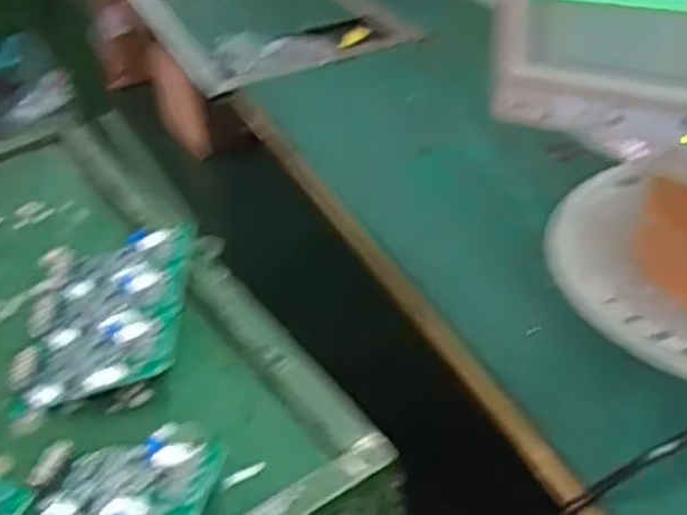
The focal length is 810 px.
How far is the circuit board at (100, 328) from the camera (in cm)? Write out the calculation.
Opposite edges: (191, 227), (25, 406)
Physical size ≈ 16.6 cm
Size in pixels = sqrt((191 - 25)^2 + (406 - 227)^2) = 244 px
Depth = focal length * physical size / size in pixels = 810 * 16.6 / 244 = 55.1 cm
